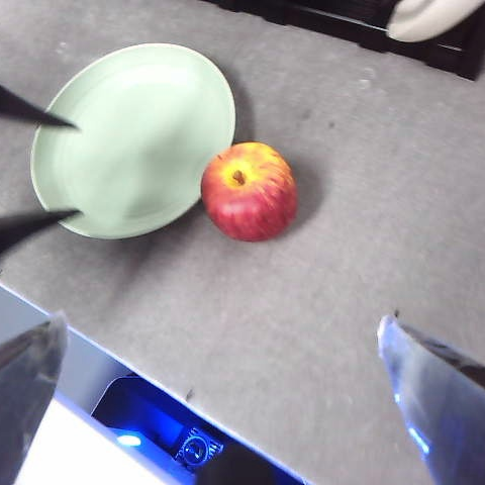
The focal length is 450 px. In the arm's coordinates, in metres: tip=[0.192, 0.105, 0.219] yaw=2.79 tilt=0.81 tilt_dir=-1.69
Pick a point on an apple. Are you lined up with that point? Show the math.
Apple: at (249, 191)
Spot straight below the gripper: (291, 394)
Error right in the image ≈ -0.018 m
Error up in the image ≈ 0.128 m
Image right, in the arm's axes = (cos(yaw), sin(yaw)) = (cos(2.79), sin(2.79)) = (-0.939, 0.344)
Image up, in the arm's axes = (-sin(yaw), cos(yaw)) = (-0.344, -0.939)
Move = error right × image right + error up × image up = -0.018 × (-0.939, 0.344) + 0.128 × (-0.344, -0.939) = (-0.027, -0.126) m
Goal = tip + move = (0.192, 0.105) + (-0.027, -0.126) = (0.165, -0.021) m
Length of the move = √((-0.027)² + (-0.126)²) = 0.129 m
Lined up (within 0.02 m)? 0.129 ≥ 0.02, so no
